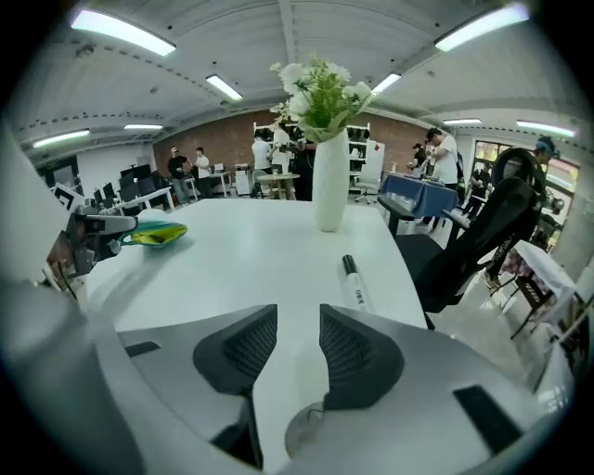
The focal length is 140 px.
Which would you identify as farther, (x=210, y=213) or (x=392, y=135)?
(x=392, y=135)

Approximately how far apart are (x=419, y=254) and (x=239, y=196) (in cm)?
443.1

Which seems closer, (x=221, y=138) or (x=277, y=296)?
(x=277, y=296)

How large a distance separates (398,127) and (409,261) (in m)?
4.92

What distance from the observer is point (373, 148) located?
3.22 meters

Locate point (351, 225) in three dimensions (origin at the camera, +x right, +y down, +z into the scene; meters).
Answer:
(0.128, -0.028, 0.326)

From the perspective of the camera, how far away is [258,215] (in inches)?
15.88

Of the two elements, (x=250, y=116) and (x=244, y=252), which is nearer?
(x=244, y=252)

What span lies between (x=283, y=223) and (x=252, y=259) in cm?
14.7

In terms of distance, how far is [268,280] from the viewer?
18.8 cm

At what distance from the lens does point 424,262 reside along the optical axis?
573 mm

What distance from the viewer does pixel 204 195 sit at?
11.484 ft

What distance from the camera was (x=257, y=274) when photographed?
19.9cm

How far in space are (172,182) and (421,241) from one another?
500.3 centimetres

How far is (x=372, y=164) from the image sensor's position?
134.56 inches

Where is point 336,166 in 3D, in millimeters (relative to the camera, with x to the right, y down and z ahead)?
(68, -127, 230)

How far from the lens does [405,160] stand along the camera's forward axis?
3514 millimetres

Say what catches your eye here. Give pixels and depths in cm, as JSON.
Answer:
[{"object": "pen", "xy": [355, 282], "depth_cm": 16.9}]
